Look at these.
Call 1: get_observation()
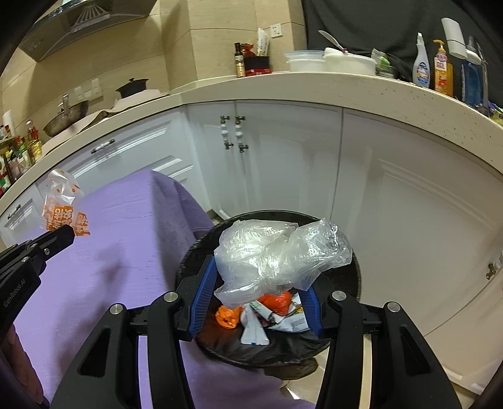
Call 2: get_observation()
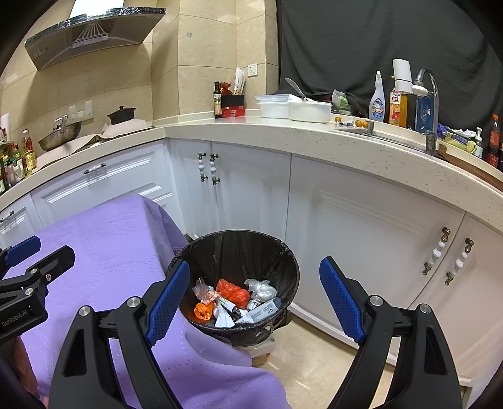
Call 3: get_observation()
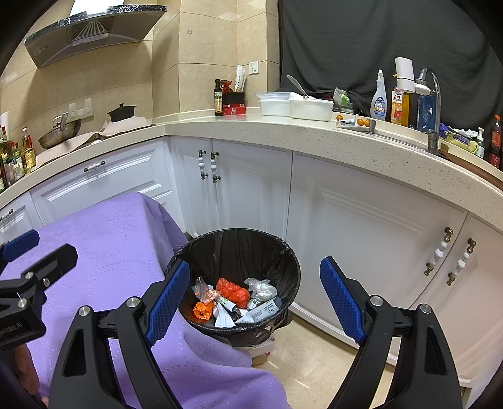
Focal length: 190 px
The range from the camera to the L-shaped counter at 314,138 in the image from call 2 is three hundred sixty-seven millimetres.
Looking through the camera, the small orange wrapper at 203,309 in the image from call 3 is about three hundred eighty-nine millimetres away.
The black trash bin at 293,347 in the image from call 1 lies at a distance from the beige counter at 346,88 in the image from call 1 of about three hundred ninety-five millimetres.
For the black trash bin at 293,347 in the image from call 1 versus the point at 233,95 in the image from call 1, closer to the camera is the black trash bin at 293,347 in the image from call 1.
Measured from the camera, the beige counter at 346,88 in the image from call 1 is two hundred thirty-seven millimetres away.
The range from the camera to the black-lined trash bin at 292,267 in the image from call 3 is three hundred eighty millimetres.
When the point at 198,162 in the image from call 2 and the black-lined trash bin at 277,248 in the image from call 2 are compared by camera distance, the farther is the point at 198,162 in the image from call 2.
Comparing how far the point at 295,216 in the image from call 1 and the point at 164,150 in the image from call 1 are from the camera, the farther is the point at 164,150 in the image from call 1.
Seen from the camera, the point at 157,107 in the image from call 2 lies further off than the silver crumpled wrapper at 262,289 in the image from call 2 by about six hundred eighty-four millimetres.
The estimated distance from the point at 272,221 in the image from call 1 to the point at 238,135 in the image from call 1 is four hundred seventy-six millimetres.
